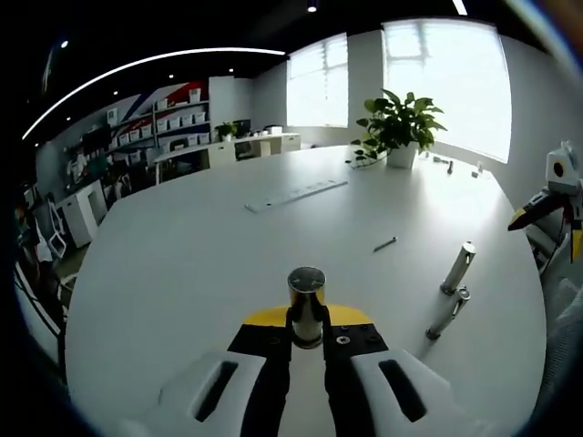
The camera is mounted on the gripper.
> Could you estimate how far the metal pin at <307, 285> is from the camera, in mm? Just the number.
97
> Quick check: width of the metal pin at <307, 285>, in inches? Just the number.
0.7
